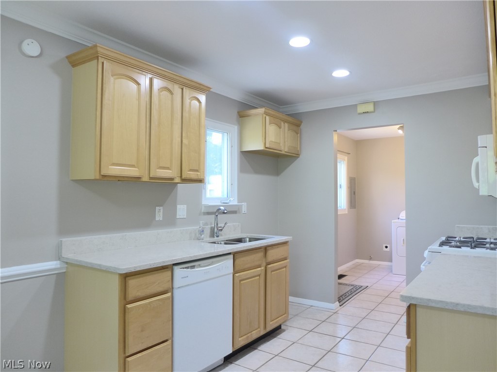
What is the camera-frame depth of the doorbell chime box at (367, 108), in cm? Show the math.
Edges: (357, 109), (374, 107)
True span across the view: about 20.1 cm
Span in pixels = sqrt((374 - 357)^2 + (109 - 107)^2) = 17 px
Focal length: about 340 px
Depth = focal length * true span / span in pixels = 340 * 20.1 / 17 = 402.0 cm
